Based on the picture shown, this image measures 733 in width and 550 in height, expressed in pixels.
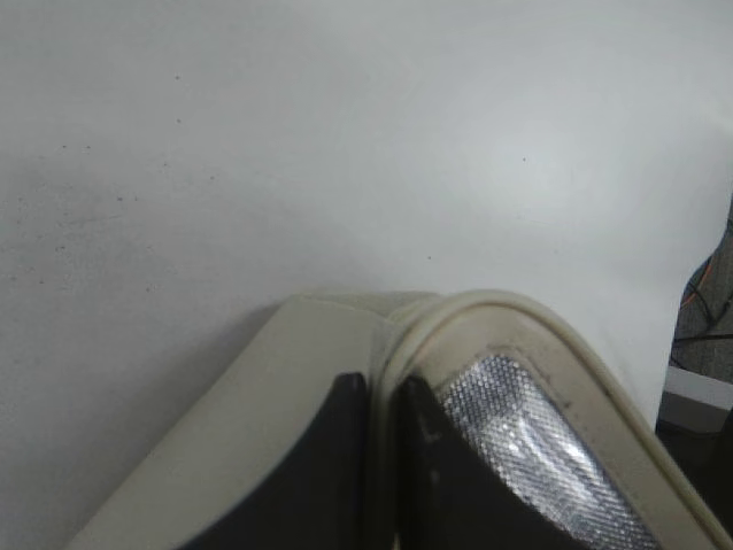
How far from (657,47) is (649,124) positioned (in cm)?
5.4

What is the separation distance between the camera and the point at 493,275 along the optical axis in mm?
304

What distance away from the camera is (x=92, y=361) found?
232 mm

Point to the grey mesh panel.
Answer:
(517, 424)

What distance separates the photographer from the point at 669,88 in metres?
0.365

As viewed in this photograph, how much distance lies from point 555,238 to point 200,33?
0.703 ft

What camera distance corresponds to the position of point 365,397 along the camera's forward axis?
10.8 cm

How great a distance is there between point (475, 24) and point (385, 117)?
0.083 metres

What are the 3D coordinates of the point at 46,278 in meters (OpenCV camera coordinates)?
(-0.128, 0.001, 0.228)

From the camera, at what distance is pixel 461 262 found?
0.298m

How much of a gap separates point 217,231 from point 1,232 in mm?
82

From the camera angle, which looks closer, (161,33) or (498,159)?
(161,33)

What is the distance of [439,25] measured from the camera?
0.306 m

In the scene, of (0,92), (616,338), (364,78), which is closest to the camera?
(0,92)

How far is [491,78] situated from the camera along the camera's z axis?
315mm

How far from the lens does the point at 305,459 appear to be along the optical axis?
0.084 meters

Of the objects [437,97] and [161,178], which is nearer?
[161,178]

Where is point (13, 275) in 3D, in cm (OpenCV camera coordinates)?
(-13.9, 0.0, 22.4)
